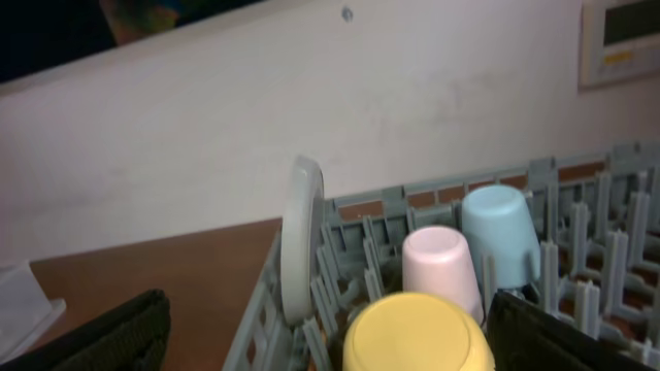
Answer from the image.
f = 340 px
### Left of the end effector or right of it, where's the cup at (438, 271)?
right

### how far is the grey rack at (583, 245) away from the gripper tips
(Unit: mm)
roughly 366 millimetres

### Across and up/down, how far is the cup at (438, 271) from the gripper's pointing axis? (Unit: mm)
right by 95 millimetres, down by 116 millimetres

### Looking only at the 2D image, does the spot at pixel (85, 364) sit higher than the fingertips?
no

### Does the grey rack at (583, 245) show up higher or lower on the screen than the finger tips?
higher

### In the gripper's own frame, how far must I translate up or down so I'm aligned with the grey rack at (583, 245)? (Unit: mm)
down by 130 millimetres

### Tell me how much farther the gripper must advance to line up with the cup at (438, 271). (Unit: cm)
roughly 15.8 centimetres

